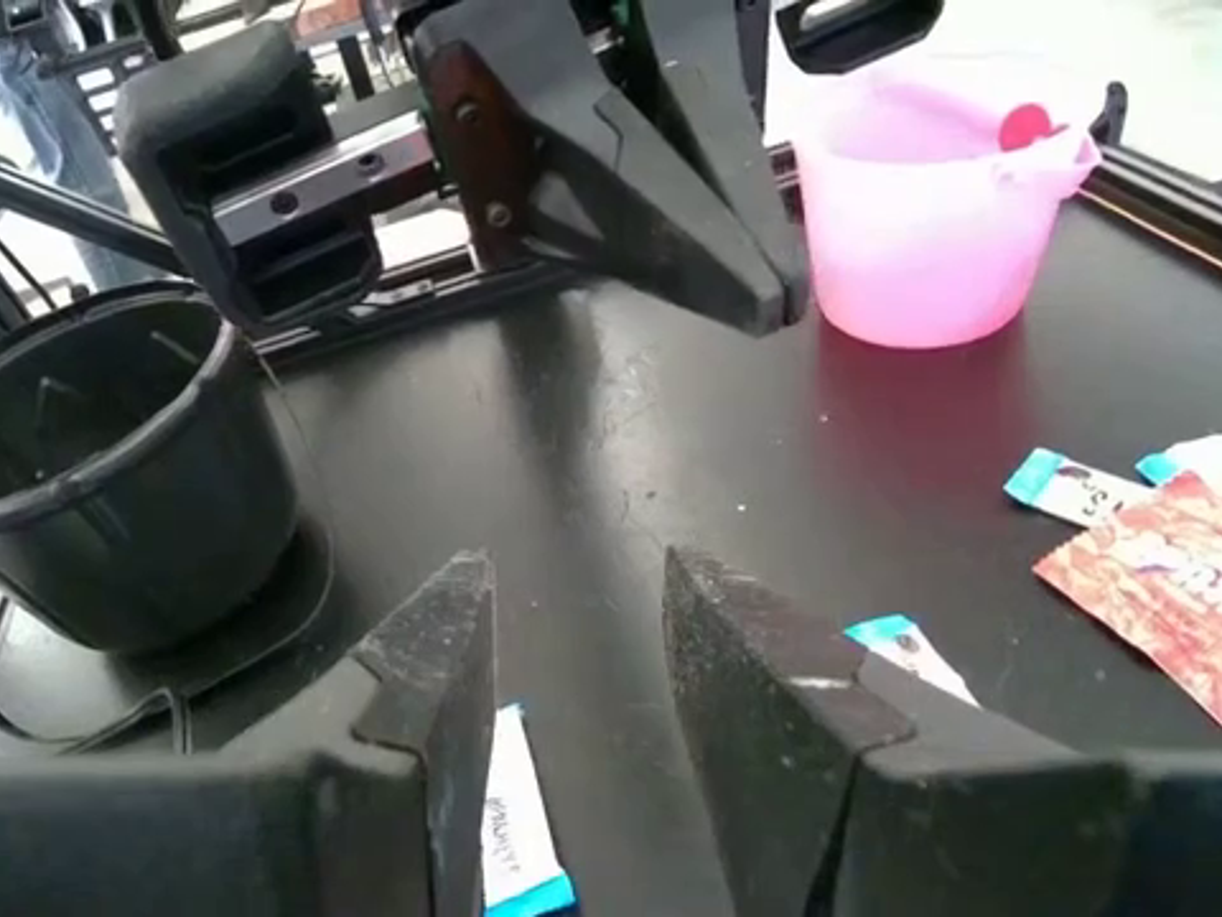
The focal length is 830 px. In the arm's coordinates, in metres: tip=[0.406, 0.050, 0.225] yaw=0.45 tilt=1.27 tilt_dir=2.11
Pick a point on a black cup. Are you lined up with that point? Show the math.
Black cup: pixel (95, 485)
Where the gripper would land, going straight down: below the picture
Error right in the picture ≈ -0.206 m
Error up in the picture ≈ 0.180 m
Picture right, in the arm's axes = (cos(yaw), sin(yaw)) = (cos(0.45), sin(0.45)) = (0.900, 0.435)
Picture up, in the arm's axes = (-sin(yaw), cos(yaw)) = (-0.435, 0.900)
Move = error right × picture right + error up × picture up = -0.206 × (0.900, 0.435) + 0.180 × (-0.435, 0.900) = (-0.264, 0.072) m
Goal = tip + move = (0.406, 0.050) + (-0.264, 0.072) = (0.142, 0.122) m
Distance to move = √((-0.264)² + 0.072²) = 0.274 m
Lined up (within 0.02 m)? 0.274 ≥ 0.02, so no
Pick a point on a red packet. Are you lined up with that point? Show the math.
Red packet: pixel (1187, 574)
Where the gripper would land, going straight down: below the picture
Error right in the picture ≈ 0.205 m
Error up in the picture ≈ 0.143 m
Picture right, in the arm's axes = (cos(yaw), sin(yaw)) = (cos(0.45), sin(0.45)) = (0.900, 0.435)
Picture up, in the arm's axes = (-sin(yaw), cos(yaw)) = (-0.435, 0.900)
Move = error right × picture right + error up × picture up = 0.205 × (0.900, 0.435) + 0.143 × (-0.435, 0.900) = (0.122, 0.218) m
Goal = tip + move = (0.406, 0.050) + (0.122, 0.218) = (0.528, 0.268) m
Distance to move = √(0.122² + 0.218²) = 0.250 m
Lined up (within 0.02 m)? 0.250 ≥ 0.02, so no
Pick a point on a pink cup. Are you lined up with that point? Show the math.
Pink cup: pixel (933, 205)
Where the gripper would land, going straight down: below the picture
Error right in the picture ≈ 0.172 m
Error up in the picture ≈ 0.309 m
Picture right, in the arm's axes = (cos(yaw), sin(yaw)) = (cos(0.45), sin(0.45)) = (0.900, 0.435)
Picture up, in the arm's axes = (-sin(yaw), cos(yaw)) = (-0.435, 0.900)
Move = error right × picture right + error up × picture up = 0.172 × (0.900, 0.435) + 0.309 × (-0.435, 0.900) = (0.020, 0.353) m
Goal = tip + move = (0.406, 0.050) + (0.020, 0.353) = (0.426, 0.403) m
Distance to move = √(0.020² + 0.353²) = 0.354 m
Lined up (within 0.02 m)? 0.354 ≥ 0.02, so no
